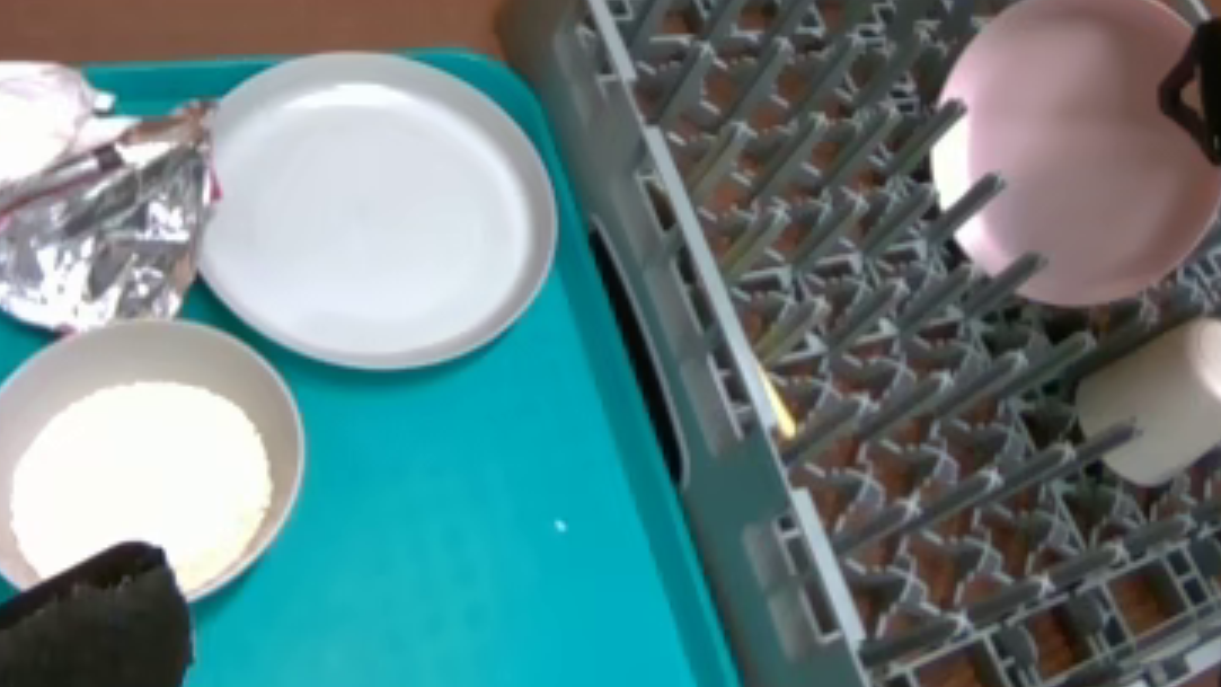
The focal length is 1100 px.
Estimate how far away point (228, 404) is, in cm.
48.1
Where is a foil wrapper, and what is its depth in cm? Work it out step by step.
Pixel: (82, 238)
Edges: (73, 156), (147, 316)
Size in the image = √((147 − 73)² + (316 − 156)²) = 176 px
Physical size ≈ 7.5 cm
Depth = focal length × physical size ÷ size in the image = 1100 × 7.5 ÷ 176 = 46.9 cm
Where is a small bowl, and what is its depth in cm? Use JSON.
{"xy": [143, 350], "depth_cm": 46.3}
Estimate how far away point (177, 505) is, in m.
0.46
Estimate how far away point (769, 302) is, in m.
0.62
